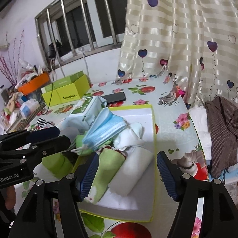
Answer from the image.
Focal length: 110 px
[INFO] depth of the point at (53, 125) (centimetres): 38.7
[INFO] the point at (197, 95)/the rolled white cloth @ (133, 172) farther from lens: point at (197, 95)
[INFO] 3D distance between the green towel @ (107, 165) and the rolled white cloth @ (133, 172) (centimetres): 4.6
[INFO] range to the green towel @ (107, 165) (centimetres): 18.5
